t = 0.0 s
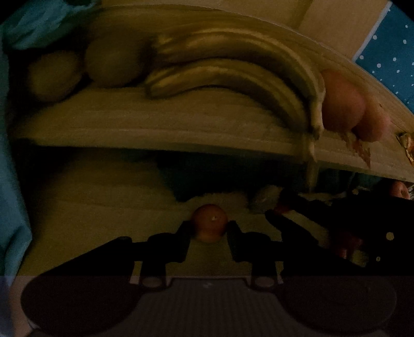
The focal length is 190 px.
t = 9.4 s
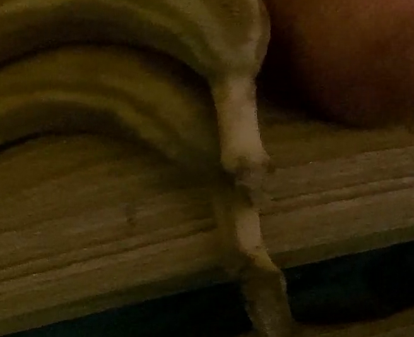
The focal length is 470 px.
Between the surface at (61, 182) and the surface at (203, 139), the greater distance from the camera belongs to the surface at (61, 182).
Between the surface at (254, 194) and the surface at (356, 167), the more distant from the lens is the surface at (356, 167).
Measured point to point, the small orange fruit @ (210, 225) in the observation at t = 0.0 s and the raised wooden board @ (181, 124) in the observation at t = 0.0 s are 8 cm apart.
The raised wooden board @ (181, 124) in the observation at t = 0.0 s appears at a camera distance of 14 cm.
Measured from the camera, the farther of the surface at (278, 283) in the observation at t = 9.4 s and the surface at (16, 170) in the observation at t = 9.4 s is the surface at (16, 170) in the observation at t = 9.4 s.
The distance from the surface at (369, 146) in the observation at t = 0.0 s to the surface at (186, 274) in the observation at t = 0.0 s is 27 cm.
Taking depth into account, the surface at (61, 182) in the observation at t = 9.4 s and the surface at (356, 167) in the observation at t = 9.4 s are 10 cm apart.
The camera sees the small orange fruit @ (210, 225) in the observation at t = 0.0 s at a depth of 15 cm.
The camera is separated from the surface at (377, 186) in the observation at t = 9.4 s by 14 cm.
